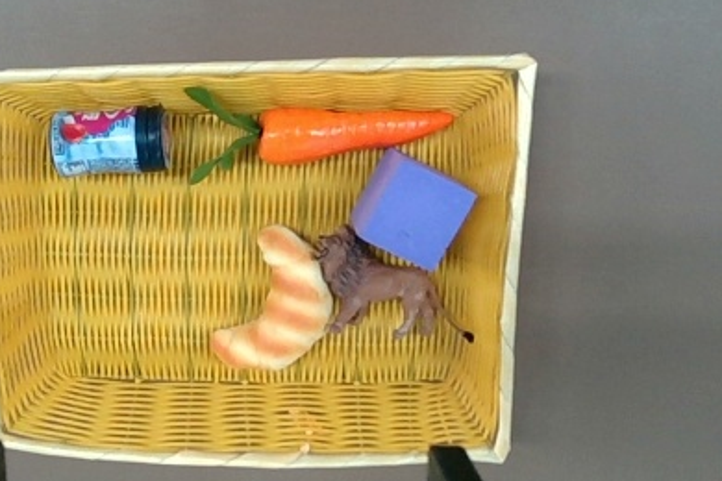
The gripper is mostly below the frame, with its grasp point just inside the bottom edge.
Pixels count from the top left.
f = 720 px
Lining my fingers up with the yellow basket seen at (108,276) takes a sideways move of 11.5 cm left.
